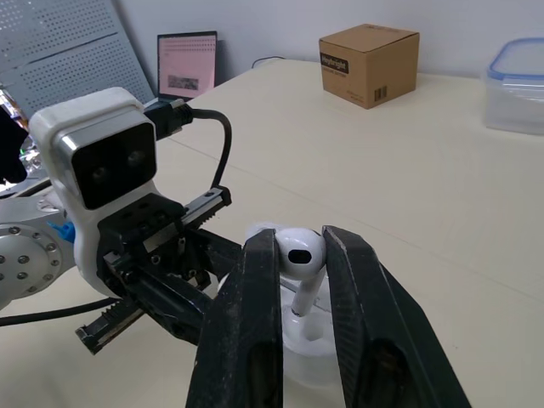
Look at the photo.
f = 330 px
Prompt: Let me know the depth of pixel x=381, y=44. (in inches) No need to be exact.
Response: 20 inches.

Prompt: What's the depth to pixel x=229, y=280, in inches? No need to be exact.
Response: 3 inches.

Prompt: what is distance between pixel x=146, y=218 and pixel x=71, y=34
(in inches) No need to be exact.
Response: 53 inches.

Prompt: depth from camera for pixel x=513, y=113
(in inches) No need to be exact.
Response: 17 inches.

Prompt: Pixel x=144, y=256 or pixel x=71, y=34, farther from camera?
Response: Pixel x=71, y=34.

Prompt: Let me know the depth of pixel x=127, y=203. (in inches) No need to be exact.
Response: 7 inches.

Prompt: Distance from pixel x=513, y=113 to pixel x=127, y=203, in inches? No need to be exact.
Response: 19 inches.

